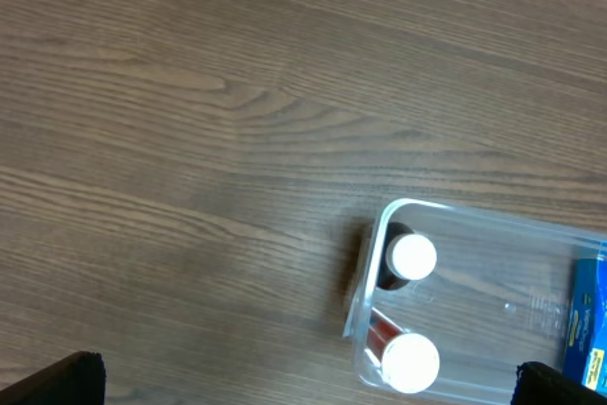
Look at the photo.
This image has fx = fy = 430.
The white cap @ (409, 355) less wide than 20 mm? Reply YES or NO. NO.
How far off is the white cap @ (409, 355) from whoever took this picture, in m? 0.246 m.
